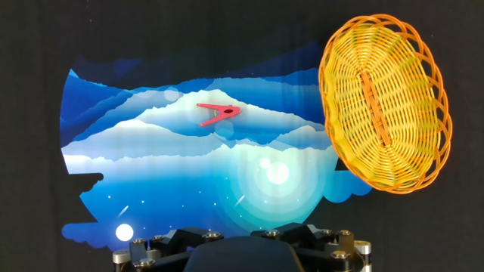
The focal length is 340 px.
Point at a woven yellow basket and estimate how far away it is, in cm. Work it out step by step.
Pixel: (384, 106)
Edges: (369, 16), (400, 193)
Apparent size = √((400 − 369)² + (193 − 16)²) = 180 px
Actual size ≈ 21.4 cm
Depth = focal length × actual size ÷ apparent size = 340 × 21.4 ÷ 180 = 40.4 cm
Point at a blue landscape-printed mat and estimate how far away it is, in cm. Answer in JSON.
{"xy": [174, 174], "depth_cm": 44.7}
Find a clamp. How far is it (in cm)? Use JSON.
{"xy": [219, 114], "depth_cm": 44.1}
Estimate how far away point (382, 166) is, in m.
0.435
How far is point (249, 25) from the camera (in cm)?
44.5
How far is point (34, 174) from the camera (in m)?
0.442
